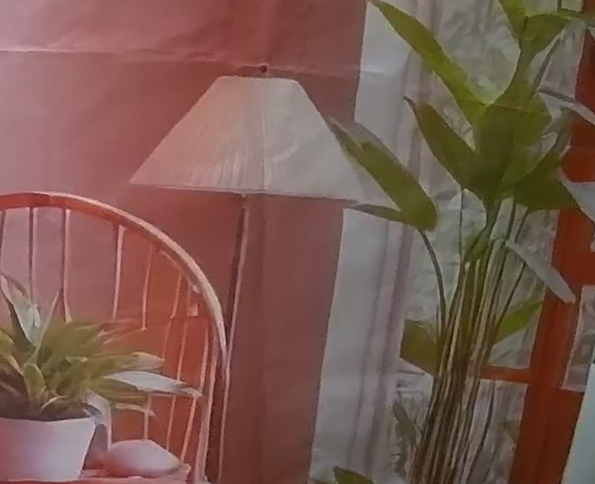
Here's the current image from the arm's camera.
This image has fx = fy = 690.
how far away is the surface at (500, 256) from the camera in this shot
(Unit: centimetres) That's 79.1 centimetres.
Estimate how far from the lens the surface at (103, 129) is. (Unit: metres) The depth is 0.652 metres.
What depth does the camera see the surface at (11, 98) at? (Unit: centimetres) The surface at (11, 98) sits about 62.1 centimetres away.
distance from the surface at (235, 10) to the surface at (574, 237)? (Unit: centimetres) About 48.7 centimetres, straight-line.
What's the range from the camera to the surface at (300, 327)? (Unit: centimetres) The surface at (300, 327) sits about 75.5 centimetres away.
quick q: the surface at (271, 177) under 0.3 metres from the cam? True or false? false
